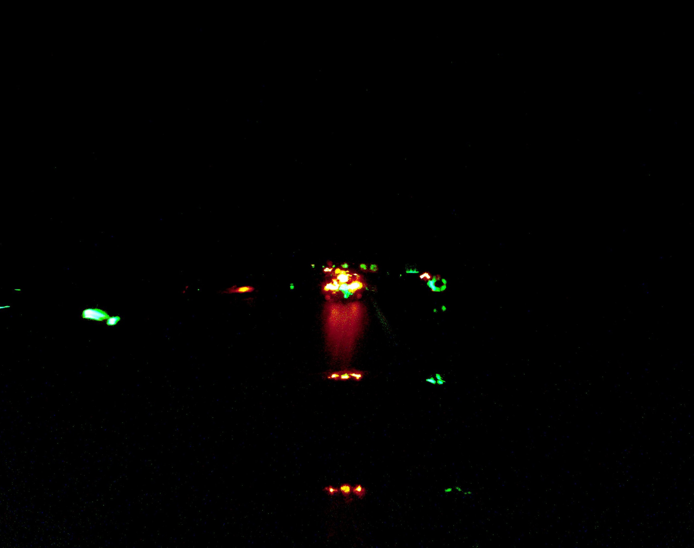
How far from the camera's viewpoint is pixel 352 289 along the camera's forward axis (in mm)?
14466

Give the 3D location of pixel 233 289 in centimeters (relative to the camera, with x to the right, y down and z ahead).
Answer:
(-404, 58, 887)

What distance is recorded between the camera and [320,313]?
10406 mm

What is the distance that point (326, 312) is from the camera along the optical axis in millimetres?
10699

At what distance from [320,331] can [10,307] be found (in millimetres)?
5229

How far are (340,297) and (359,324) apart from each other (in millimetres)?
6785

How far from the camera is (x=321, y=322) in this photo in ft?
27.5

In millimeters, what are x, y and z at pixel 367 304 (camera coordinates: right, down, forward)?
(775, 1580, 13103)

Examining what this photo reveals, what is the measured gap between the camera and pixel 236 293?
30.3ft

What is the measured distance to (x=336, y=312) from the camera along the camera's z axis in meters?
10.4

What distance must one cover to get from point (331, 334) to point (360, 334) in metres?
0.75

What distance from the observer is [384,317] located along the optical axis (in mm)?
8831

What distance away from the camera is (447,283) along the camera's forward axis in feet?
59.8

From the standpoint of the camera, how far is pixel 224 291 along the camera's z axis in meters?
8.39

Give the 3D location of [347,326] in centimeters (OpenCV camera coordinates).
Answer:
(-13, 154, 751)
